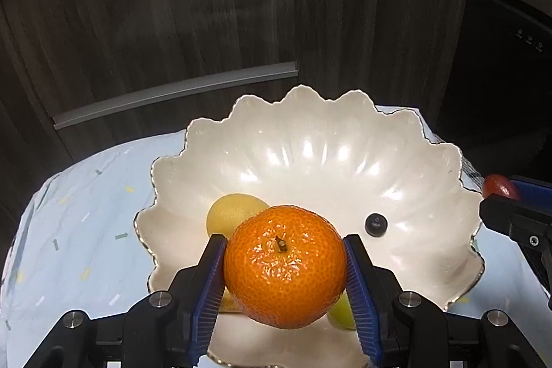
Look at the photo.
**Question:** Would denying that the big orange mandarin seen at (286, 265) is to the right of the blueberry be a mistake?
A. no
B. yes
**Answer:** A

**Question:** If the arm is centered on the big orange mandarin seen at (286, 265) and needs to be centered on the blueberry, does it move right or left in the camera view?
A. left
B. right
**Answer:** B

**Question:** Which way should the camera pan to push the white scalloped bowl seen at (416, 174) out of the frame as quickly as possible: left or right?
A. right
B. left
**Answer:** B

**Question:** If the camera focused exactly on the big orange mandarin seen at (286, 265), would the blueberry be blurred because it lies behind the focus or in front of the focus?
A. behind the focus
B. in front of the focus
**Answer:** A

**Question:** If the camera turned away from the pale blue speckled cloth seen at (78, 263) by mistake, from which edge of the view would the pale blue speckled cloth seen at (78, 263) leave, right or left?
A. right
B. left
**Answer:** B

